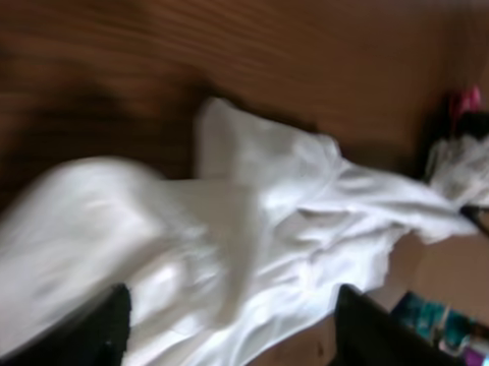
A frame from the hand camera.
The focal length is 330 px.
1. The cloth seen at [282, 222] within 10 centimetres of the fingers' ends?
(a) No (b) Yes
(a) No
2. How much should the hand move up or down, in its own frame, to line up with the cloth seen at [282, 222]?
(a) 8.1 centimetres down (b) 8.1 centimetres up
(a) 8.1 centimetres down
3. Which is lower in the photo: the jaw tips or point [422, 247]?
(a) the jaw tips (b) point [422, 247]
(a) the jaw tips
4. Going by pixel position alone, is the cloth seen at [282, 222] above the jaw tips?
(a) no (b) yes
(b) yes
